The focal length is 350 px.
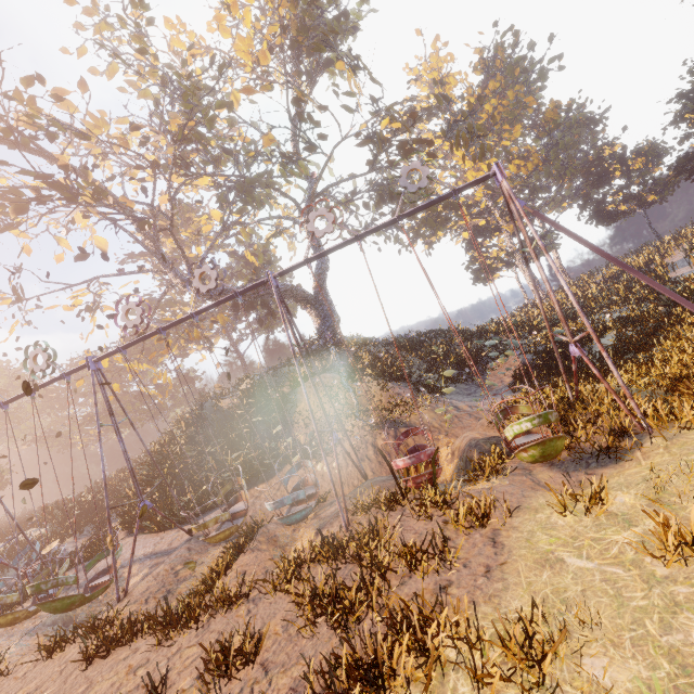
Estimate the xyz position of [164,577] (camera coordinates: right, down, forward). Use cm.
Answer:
(-472, 596, 897)

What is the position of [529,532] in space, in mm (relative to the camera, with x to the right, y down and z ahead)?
(2635, 2682, 5004)

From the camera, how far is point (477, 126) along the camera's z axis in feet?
71.7

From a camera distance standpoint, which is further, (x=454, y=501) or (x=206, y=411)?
(x=206, y=411)

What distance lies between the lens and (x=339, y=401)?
16109 millimetres

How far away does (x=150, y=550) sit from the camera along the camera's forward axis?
11703 millimetres

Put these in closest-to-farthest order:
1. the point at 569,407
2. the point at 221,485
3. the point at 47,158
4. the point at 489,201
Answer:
the point at 569,407 < the point at 221,485 < the point at 47,158 < the point at 489,201

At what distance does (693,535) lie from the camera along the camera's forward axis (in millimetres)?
3631

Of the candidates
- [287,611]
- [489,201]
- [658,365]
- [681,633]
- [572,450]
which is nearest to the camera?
[681,633]

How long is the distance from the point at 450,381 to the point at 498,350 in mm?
4525

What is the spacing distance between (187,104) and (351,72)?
731 centimetres

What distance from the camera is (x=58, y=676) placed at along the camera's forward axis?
6.13 m

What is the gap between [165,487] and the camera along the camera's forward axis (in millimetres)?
16000

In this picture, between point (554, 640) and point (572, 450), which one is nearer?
point (554, 640)

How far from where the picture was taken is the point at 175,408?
50219mm

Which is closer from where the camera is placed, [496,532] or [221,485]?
[496,532]

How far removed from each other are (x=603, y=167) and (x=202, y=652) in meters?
47.7

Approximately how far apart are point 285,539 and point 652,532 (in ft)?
24.9

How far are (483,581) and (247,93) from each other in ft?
70.3

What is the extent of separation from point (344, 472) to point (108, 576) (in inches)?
290

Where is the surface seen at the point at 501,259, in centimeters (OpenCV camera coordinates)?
(1773, -1002, 3981)

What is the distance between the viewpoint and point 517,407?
8453mm

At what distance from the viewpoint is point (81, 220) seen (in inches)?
792
